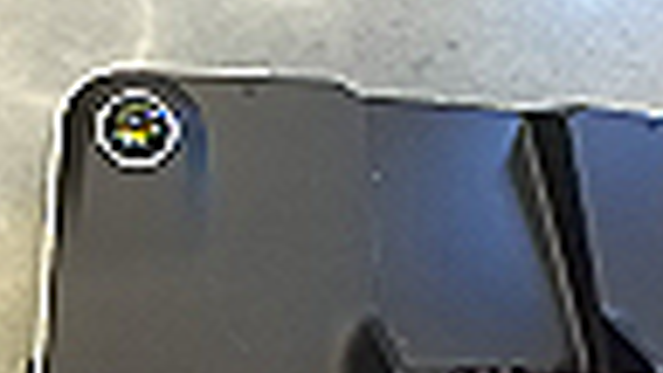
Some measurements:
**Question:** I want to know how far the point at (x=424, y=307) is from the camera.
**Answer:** 0.494 m

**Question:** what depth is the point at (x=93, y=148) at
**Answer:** 0.436 m

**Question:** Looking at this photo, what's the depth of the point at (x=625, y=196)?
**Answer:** 0.551 m

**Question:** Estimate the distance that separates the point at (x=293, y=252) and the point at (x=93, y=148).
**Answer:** 0.156 m

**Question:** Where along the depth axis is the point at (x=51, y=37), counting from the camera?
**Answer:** 0.741 m

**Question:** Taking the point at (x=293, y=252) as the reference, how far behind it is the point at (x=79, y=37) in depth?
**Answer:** 0.297 m

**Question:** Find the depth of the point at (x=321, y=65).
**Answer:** 0.857 m

